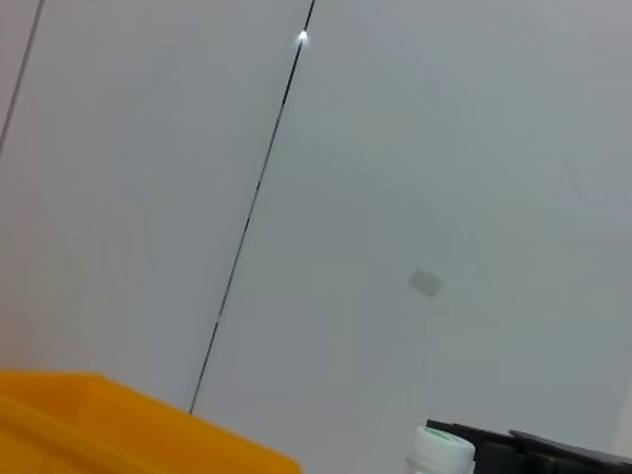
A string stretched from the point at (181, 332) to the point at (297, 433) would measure 163 millimeters.
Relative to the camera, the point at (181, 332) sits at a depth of 863 millimeters.
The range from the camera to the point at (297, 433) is 902 millimeters.
